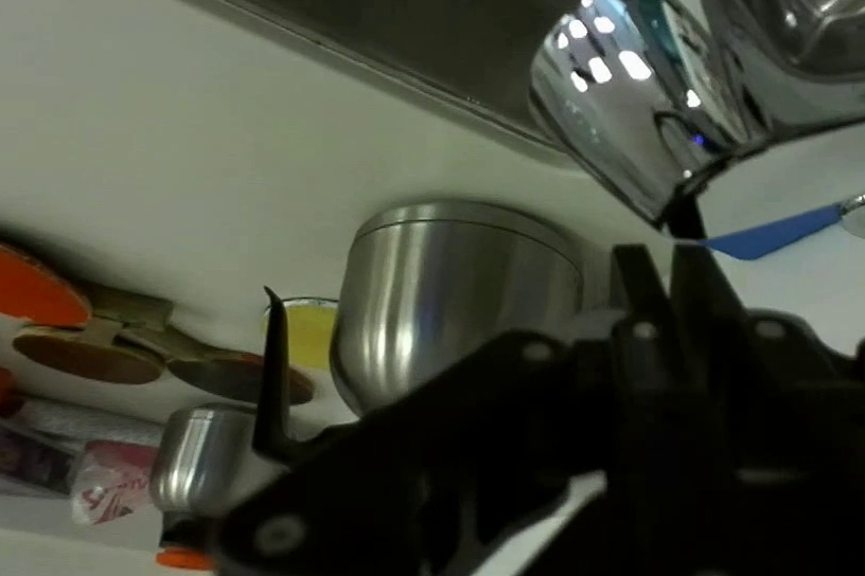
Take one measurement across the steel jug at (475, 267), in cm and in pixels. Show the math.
Physical size: about 16.1 cm
Edge pixels: (333, 330), (564, 228)
Apparent size = sqrt((564 - 333)^2 + (330 - 228)^2) = 253 px
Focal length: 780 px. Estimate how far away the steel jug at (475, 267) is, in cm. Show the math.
Depth = focal length * physical size / apparent size = 780 * 16.1 / 253 = 49.6 cm
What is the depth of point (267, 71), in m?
0.40
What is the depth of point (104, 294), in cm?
66.3
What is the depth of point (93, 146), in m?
0.47
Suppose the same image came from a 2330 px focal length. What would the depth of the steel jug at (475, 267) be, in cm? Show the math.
Depth = focal length * physical size / apparent size = 2330 * 16.1 / 253 = 148.3 cm
